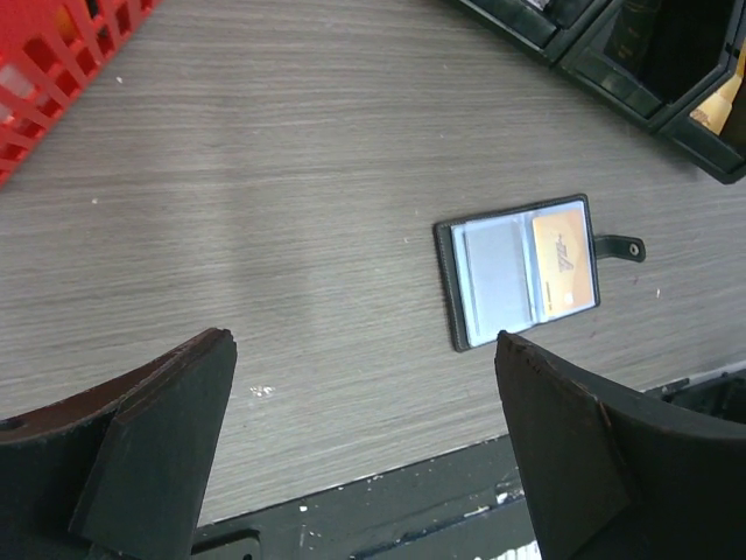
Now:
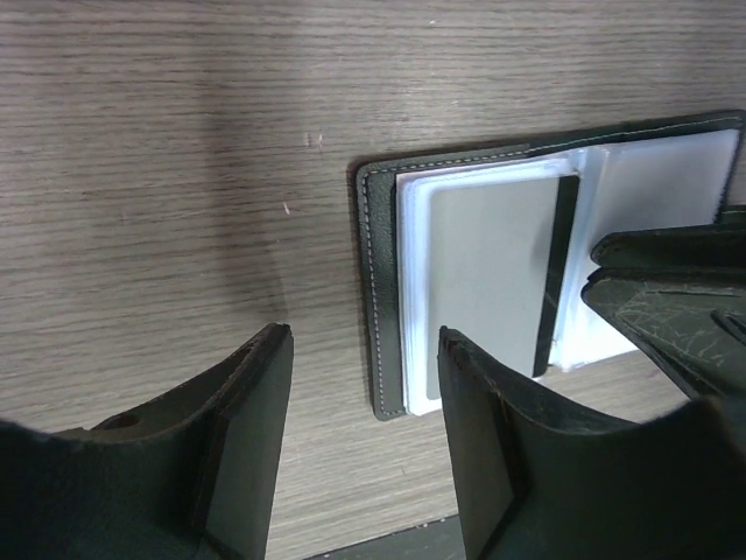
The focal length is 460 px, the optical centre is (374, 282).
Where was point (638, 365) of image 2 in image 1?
[582, 328]
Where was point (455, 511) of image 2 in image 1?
[502, 432]
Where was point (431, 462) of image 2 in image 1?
[482, 389]
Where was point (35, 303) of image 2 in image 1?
[314, 281]
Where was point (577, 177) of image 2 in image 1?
[518, 221]
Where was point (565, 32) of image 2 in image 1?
[499, 168]
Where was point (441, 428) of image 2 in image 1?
[483, 364]
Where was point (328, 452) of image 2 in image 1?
[428, 375]
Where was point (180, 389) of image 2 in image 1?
on the gripper
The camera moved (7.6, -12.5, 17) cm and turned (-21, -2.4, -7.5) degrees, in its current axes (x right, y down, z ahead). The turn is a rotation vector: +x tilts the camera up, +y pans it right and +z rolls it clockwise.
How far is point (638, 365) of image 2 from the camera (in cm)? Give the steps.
Same point in image 1: (582, 328)
Lens distortion: small
Without the rotation = (582, 328) rotated by (21, 2.4, 7.5) degrees = (614, 186)
Shift in y = 186 - 365 = -179 px
Pixels from centre = 186 - 282 = -96 px
Depth = (focal length * move down - pixels from centre * move ahead) / shift = (460 * (-12.5) - (-96) * 17) / (-179) = (-5750 - (-1632)) / (-179) = -4118 / (-179) = 23.0 cm
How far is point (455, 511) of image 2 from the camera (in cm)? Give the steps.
Same point in image 1: (502, 432)
Lens distortion: small
Without the rotation = (502, 432) rotated by (21, 2.4, 7.5) degrees = (506, 275)
Shift in y = 275 - 511 = -236 px
Pixels from centre = 275 - 282 = -7 px
Depth = (focal length * move down - pixels from centre * move ahead) / shift = (460 * (-12.5) - (-7) * 17) / (-236) = (-5750 - (-119)) / (-236) = -5631 / (-236) = 23.9 cm
